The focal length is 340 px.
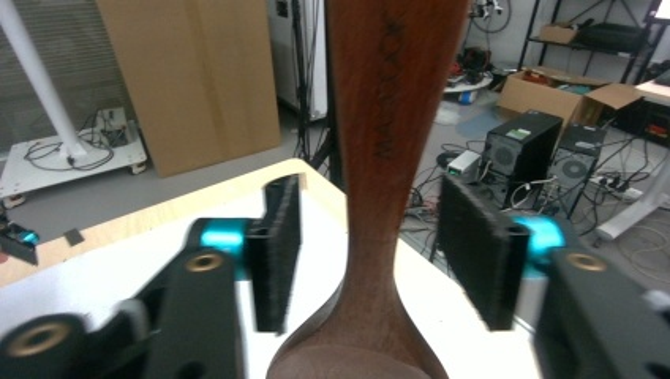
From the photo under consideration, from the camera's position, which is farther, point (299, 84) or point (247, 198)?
point (299, 84)

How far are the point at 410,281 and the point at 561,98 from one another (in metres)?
2.145

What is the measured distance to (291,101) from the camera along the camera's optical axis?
7.763 feet

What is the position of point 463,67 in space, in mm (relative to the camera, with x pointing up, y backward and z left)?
(1046, -2937, -1107)

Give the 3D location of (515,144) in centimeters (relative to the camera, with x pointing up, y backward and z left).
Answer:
(18.5, -142.8, -75.6)

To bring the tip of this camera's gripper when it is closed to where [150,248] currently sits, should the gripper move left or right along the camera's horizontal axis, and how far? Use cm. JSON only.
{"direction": "left", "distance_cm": 29.7}

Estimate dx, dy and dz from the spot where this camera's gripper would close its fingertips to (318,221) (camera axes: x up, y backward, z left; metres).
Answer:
(-0.049, -0.469, 0.036)

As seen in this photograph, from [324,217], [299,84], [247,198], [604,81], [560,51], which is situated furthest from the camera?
[560,51]

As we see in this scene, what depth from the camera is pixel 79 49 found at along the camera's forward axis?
2040 mm

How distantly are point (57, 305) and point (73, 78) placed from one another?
2210 millimetres

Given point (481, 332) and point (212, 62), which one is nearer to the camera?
point (481, 332)

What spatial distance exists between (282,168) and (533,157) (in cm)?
124.6

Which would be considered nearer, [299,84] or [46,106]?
[299,84]

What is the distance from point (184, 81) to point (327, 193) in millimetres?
1435

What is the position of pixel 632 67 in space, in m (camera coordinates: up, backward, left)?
(0.762, -2.135, -1.865)

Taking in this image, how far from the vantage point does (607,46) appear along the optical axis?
86.32 inches

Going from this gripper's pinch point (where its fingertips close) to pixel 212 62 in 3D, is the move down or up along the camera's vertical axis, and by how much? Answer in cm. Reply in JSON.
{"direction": "up", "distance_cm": 66.1}

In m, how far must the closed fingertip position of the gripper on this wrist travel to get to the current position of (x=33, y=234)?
0.403

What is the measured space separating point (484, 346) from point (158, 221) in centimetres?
54.1

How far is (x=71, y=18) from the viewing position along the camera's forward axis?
1.947 metres

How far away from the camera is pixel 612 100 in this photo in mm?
1953

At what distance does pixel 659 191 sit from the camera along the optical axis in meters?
1.458

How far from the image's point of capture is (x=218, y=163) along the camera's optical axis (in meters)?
2.050

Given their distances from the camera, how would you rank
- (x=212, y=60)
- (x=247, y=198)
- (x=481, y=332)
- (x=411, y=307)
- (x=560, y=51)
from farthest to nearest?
(x=560, y=51) → (x=212, y=60) → (x=247, y=198) → (x=411, y=307) → (x=481, y=332)

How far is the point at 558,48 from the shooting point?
2.565 meters

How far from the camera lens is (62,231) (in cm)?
156.7

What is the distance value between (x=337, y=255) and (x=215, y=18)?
5.293ft
